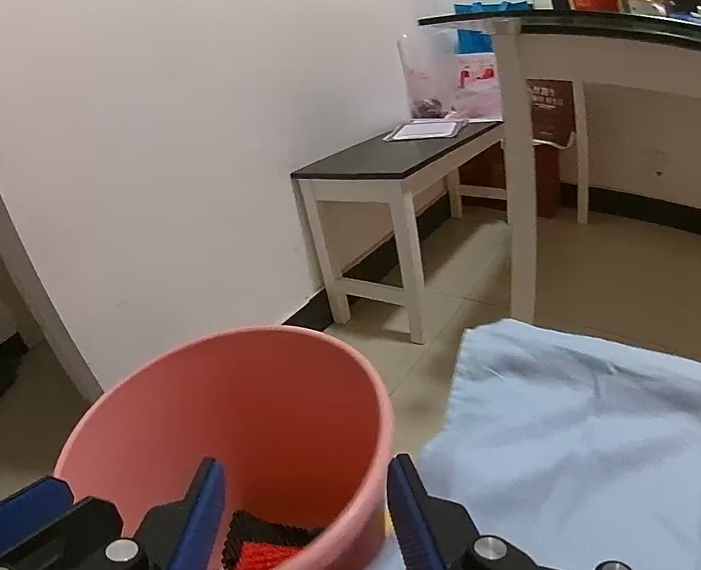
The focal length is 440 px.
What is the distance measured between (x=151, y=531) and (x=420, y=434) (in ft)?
2.733

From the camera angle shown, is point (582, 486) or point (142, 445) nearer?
point (582, 486)

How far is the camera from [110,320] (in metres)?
0.723

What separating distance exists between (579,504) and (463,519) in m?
0.150

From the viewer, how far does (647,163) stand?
4.696 feet

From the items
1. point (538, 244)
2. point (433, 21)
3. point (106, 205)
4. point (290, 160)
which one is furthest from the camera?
point (538, 244)

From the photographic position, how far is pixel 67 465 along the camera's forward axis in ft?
0.749

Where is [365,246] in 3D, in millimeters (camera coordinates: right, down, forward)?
(47, -119, 1370)

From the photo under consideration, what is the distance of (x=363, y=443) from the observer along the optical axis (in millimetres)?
268

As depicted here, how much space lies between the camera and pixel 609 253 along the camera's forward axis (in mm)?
1359

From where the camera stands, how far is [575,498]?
0.187 m

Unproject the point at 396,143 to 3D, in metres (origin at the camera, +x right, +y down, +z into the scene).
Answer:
(0.131, -0.392, 1.166)

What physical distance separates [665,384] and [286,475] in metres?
0.320

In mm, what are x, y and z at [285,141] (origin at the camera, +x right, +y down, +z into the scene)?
(-152, -357, 1028)

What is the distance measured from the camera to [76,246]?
2.144 feet

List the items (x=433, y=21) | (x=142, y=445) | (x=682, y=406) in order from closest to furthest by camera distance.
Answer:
1. (x=682, y=406)
2. (x=142, y=445)
3. (x=433, y=21)

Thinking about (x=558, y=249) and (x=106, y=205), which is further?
(x=558, y=249)

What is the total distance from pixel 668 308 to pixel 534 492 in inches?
47.90

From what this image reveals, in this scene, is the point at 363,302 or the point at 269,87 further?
the point at 363,302

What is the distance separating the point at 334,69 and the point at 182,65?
0.489 m

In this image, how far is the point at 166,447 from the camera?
0.319 m

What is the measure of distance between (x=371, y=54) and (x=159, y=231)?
0.897 metres

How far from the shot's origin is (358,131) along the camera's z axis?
1260 millimetres
